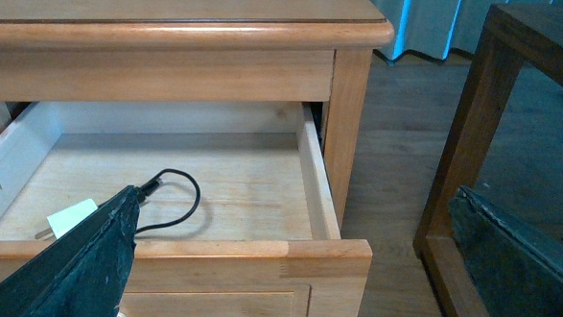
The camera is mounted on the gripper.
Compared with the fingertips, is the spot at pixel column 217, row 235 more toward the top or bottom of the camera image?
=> bottom
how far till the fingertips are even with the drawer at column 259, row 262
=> 93 mm
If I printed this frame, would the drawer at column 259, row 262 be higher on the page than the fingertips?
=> no
